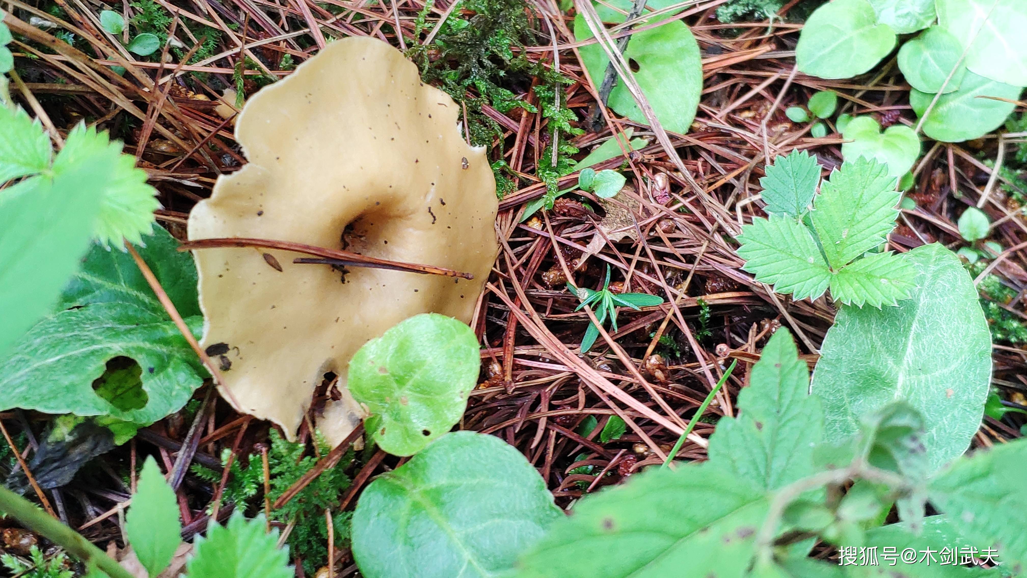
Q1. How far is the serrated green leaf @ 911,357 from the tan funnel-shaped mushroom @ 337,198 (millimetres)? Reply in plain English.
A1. Looks like 132 mm.

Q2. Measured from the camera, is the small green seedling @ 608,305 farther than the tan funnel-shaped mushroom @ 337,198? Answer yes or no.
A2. Yes.

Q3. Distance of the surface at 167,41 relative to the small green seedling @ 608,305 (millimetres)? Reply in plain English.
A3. Around 133 mm, point to point.

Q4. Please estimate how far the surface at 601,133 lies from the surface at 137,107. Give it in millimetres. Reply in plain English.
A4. About 123 mm, straight-line.

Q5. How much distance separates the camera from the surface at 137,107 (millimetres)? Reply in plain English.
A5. The depth is 171 mm.

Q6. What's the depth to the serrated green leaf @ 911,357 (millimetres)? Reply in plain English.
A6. Somewhere near 158 mm.

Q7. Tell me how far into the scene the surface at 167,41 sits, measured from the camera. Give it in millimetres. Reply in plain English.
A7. It's about 180 mm away.

